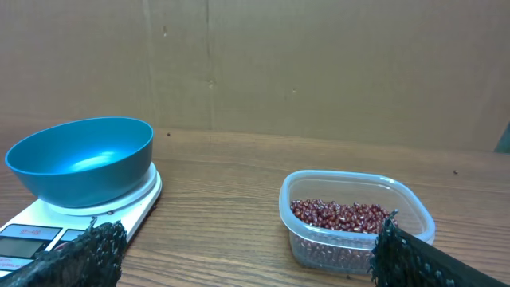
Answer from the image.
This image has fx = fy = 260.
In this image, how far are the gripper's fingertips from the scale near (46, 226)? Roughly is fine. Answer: The gap is 34 centimetres.
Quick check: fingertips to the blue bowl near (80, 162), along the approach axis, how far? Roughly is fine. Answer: Roughly 27 centimetres.
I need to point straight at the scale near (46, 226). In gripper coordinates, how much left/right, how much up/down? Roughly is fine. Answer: The gripper should go 25 centimetres left and 15 centimetres down.
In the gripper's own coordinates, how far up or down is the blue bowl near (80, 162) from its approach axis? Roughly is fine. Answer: Go 12 centimetres down.
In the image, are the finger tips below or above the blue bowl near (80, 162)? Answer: In the image, the finger tips are below the blue bowl near (80, 162).
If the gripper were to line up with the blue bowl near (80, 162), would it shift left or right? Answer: I'd say left.
